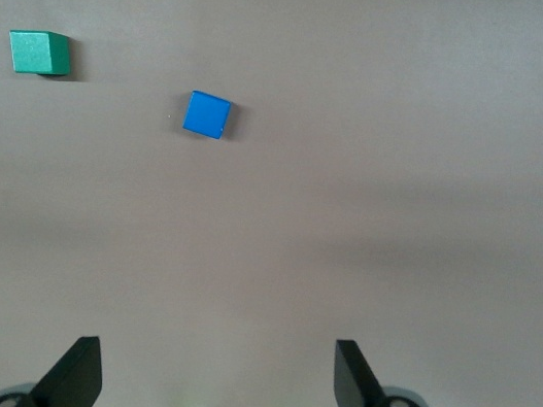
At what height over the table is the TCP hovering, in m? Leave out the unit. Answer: 0.420
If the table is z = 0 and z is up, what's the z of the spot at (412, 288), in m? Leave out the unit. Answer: 0.000
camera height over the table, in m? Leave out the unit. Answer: 0.560
